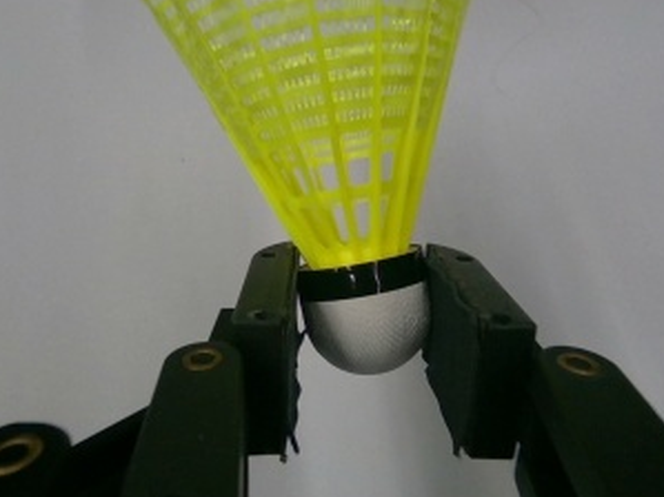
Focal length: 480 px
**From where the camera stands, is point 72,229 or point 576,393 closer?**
Point 576,393.

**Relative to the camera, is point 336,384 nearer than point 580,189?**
Yes.

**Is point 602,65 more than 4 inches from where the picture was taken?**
Yes.

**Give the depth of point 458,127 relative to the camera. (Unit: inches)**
9 inches.

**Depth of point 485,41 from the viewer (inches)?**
10 inches.

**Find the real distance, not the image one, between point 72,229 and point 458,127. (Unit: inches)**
7 inches.

